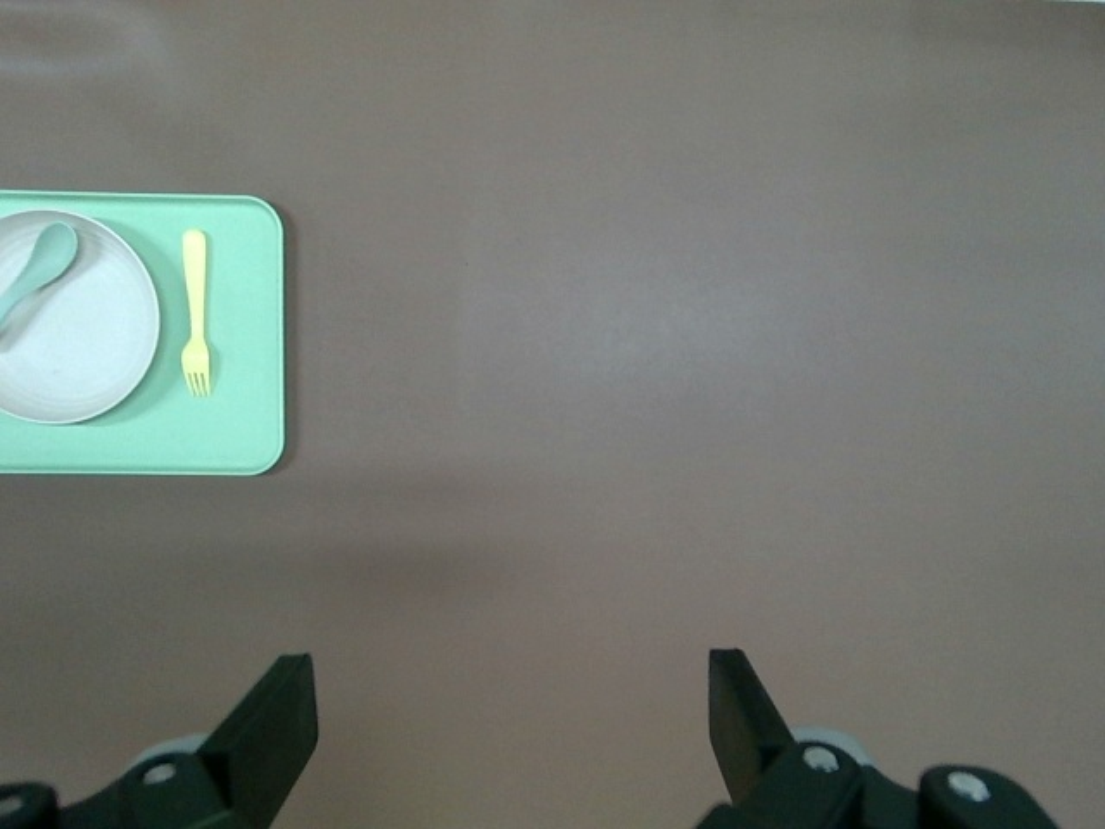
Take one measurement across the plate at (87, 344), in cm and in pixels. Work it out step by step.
True span: about 19.2 cm
Edge pixels: (80, 215), (80, 420)
Span in pixels = 420 - 215 = 205 px
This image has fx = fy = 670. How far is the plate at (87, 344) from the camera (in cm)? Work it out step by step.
Depth = focal length * true span / span in pixels = 670 * 19.2 / 205 = 62.8 cm
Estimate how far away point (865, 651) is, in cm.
67.6
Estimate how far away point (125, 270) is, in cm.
63.0
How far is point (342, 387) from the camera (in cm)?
64.7
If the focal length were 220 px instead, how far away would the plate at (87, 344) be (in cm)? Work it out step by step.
Depth = focal length * true span / span in pixels = 220 * 19.2 / 205 = 20.6 cm
